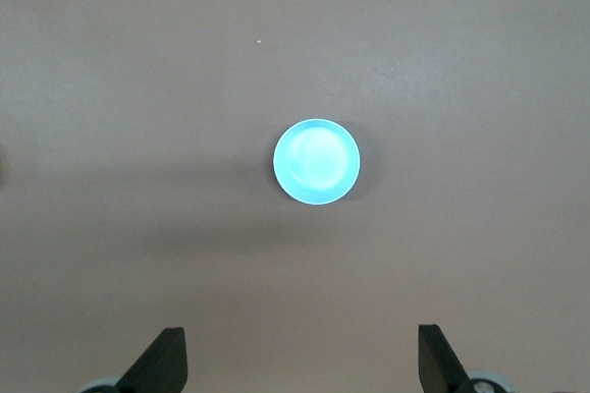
Prompt: Compute the distance along the gripper's forward axis from the finger tips to the blue bowl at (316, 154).
Response: 17.1 inches

Prompt: Follow the gripper's pointing line: does it get within 2 inches of the blue bowl? (Y/N)
Response: N

